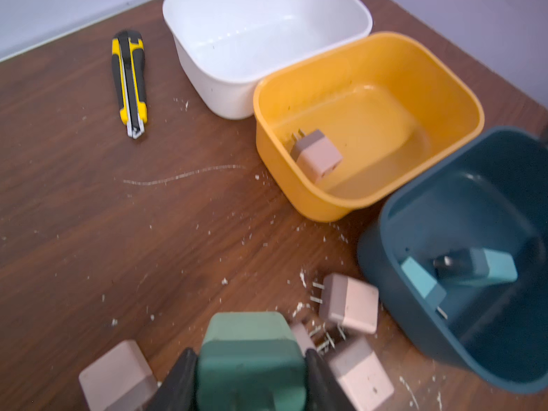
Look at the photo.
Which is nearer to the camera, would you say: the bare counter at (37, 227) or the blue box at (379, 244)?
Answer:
the blue box
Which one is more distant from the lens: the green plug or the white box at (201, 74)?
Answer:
the white box
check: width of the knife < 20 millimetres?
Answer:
no
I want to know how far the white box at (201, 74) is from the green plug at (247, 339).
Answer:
269 millimetres
